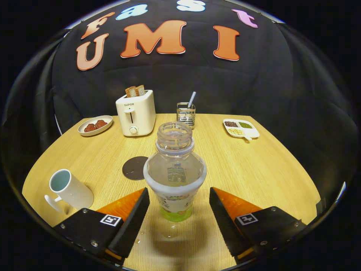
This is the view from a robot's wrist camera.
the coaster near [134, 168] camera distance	305 mm.
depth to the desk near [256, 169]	294 mm.
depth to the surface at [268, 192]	216 mm.
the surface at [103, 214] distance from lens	62 mm.
